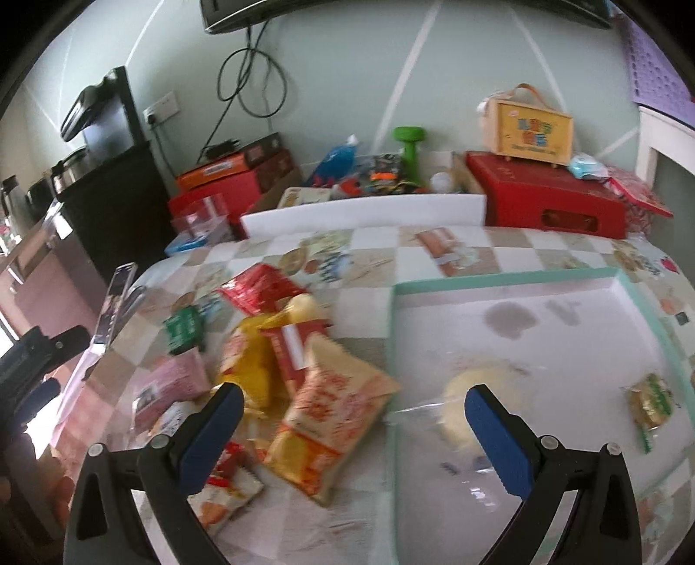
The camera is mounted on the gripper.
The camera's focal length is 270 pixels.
the spot at (x=544, y=324) camera range - 20.8 centimetres
depth gap the mint-rimmed white tray located at (x=513, y=279) vs the orange-and-cream snack bag located at (x=335, y=417) - 8.5 centimetres
3D distance between the mint-rimmed white tray located at (x=513, y=279) and the orange-and-cream snack bag located at (x=335, y=417) - 21.0 centimetres
the spot at (x=410, y=163) z-depth - 55.4 centimetres
depth to the spot at (x=227, y=271) - 35.9 centimetres
